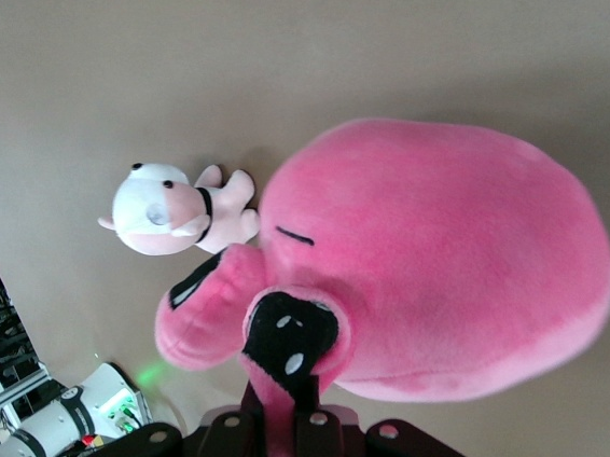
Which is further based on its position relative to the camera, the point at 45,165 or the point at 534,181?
the point at 45,165

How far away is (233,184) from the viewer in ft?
1.80

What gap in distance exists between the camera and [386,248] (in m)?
0.18

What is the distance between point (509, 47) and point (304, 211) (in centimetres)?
27.0

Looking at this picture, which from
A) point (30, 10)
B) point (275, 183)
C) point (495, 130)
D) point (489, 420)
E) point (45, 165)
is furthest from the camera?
point (45, 165)

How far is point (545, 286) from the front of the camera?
18.6cm

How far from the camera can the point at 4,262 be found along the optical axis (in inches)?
55.22

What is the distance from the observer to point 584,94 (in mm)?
321

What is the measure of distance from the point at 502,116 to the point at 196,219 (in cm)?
32.1

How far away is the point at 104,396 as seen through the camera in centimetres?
105.8

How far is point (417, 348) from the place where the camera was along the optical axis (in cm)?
17.1

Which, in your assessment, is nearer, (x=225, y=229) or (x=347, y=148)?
(x=347, y=148)

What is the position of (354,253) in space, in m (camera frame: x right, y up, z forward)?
(0.020, -0.011, 0.173)

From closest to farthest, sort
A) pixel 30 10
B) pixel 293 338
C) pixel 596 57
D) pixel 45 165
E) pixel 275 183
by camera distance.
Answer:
pixel 293 338 → pixel 275 183 → pixel 596 57 → pixel 30 10 → pixel 45 165

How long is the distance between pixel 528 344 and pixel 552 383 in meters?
0.30

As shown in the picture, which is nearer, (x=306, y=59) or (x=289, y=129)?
(x=306, y=59)

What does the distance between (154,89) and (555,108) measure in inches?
20.71

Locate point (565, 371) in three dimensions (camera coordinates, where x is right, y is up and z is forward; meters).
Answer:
(0.262, -0.144, 0.410)

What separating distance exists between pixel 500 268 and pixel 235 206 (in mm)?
410

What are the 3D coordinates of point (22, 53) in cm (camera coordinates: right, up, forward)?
(-54.9, 34.0, 81.8)

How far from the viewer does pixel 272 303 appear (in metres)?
0.14

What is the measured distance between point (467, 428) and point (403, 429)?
48.1cm

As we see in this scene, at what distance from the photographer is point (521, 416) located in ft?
1.50
